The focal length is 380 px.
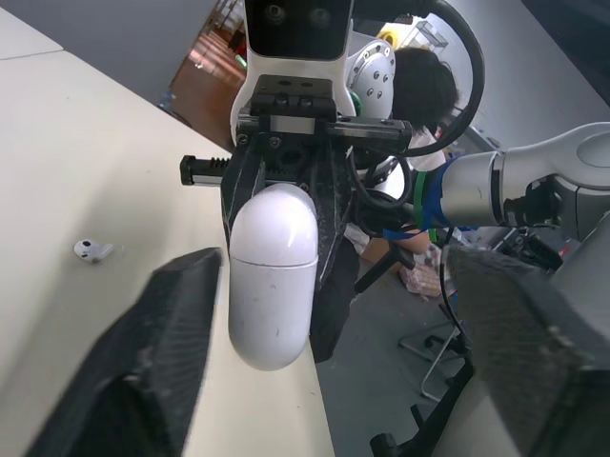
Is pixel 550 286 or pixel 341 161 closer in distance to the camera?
pixel 550 286

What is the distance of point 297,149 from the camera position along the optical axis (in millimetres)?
159

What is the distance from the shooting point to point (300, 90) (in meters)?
0.160

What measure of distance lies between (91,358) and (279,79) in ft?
0.460

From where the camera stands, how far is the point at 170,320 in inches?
2.62

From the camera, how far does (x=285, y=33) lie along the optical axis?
0.505 ft

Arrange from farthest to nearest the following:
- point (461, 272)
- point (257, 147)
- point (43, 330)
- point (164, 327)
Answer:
point (43, 330) > point (257, 147) > point (461, 272) > point (164, 327)

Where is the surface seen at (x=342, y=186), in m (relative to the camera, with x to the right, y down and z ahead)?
(0.015, -0.016, 0.146)

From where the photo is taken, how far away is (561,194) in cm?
27.9

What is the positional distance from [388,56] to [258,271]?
238 mm

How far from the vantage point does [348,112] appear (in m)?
0.184

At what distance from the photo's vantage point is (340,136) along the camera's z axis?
0.161 metres

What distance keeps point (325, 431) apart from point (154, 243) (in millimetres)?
211

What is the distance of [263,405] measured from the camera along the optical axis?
26.8cm

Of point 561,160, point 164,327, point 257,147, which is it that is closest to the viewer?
point 164,327

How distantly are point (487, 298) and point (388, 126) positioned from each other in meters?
0.103

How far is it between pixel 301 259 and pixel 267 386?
228mm

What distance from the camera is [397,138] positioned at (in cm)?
16.6

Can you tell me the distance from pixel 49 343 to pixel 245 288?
18.1cm

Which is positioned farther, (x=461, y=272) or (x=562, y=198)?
(x=562, y=198)

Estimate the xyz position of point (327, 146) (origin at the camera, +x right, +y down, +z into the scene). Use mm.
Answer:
(9, -34, 156)

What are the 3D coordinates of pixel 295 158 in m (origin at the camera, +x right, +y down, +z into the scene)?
(-0.004, -0.030, 0.160)

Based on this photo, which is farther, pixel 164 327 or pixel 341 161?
pixel 341 161
